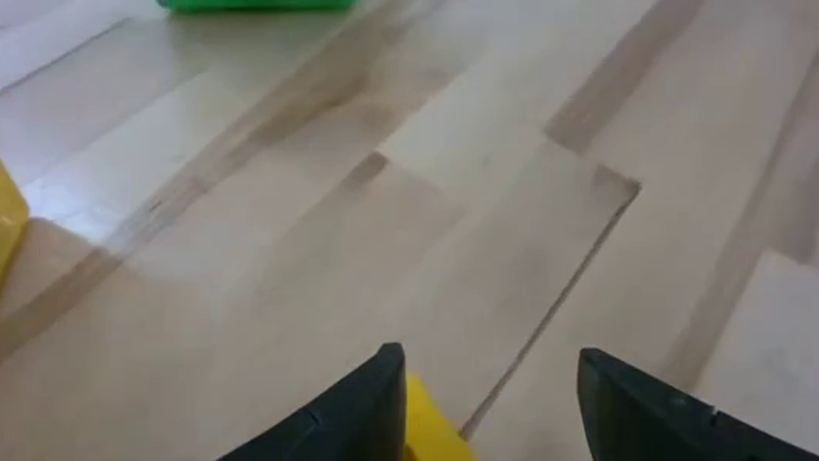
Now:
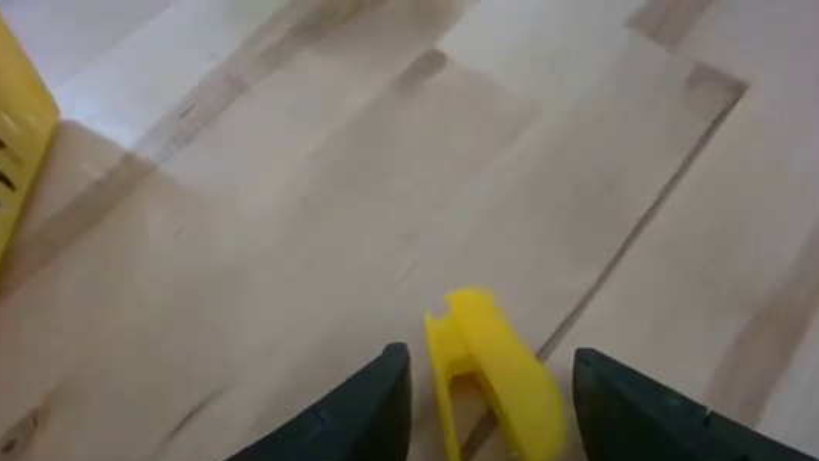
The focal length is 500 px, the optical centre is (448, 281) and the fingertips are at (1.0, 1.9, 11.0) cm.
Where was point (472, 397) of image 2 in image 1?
out of view
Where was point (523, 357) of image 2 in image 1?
[449, 433]
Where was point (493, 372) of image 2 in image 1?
[422, 447]
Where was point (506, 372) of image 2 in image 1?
[433, 447]
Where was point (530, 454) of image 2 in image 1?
out of view
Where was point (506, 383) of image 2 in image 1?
[432, 457]
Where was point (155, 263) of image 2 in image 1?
[122, 348]
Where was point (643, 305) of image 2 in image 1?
[554, 381]
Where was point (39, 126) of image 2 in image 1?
[10, 227]
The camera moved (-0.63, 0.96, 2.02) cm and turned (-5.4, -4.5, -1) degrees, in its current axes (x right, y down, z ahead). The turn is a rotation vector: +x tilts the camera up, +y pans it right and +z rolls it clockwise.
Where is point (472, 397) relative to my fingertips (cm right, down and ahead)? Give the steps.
Same point in image 1: out of view, so can't triangulate
Depth ≈ 11.7 cm
Right of the camera = (x - centre x) · depth / focal length = (472 - 448) · 11.7 / 500 = 0.6 cm
Down from the camera = (y - centre y) · depth / focal length = (397 - 281) · 11.7 / 500 = 2.7 cm
Offset = (right, down, depth) - fingertips = (0.6, 2.7, 11.7) - (1.0, 1.9, 11.0) = (-0.4, 0.8, 0.7) cm
Between the fingers? maybe
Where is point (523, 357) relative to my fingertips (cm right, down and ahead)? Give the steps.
Same point in image 1: (449, 433)
Lens distortion: small
Without the rotation = (449, 433) rotated by (5.4, 4.5, 1) degrees = (486, 383)
Shift in x = 486 - 523 = -37 px
Pixels from centre = 486 - 448 = 38 px
Depth = (focal length · move right - pixels from centre · move ahead) / shift = (500 · (-0.63) - 38 · 2.02) / (-37) = (-315 - 76.76) / (-37) = -391.76 / (-37) = 10.6 cm
Right of the camera = (x - centre x) · depth / focal length = (523 - 448) · 10.6 / 500 = 1.6 cm
Down from the camera = (y - centre y) · depth / focal length = (357 - 281) · 10.6 / 500 = 1.6 cm
Offset = (right, down, depth) - fingertips = (1.6, 1.6, 10.6) - (1.0, 1.9, 11.0) = (0.6, -0.3, -0.4) cm
Between the fingers? yes
